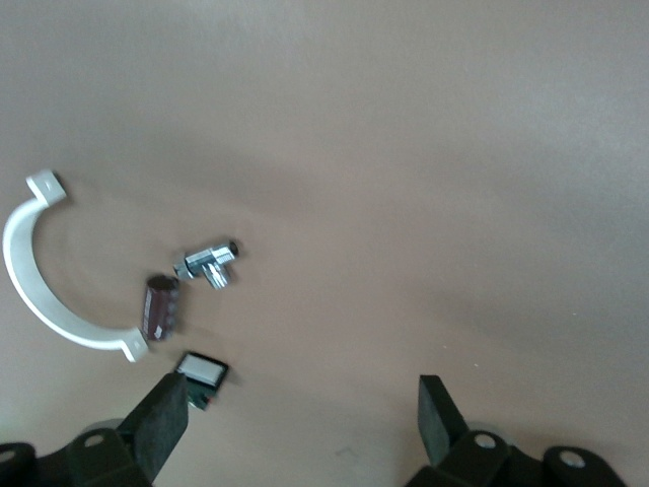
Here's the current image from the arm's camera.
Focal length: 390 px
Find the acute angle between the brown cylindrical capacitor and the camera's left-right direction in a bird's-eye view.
approximately 77 deg

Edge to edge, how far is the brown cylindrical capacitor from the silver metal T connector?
approximately 2cm

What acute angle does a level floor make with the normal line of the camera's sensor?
approximately 67 deg

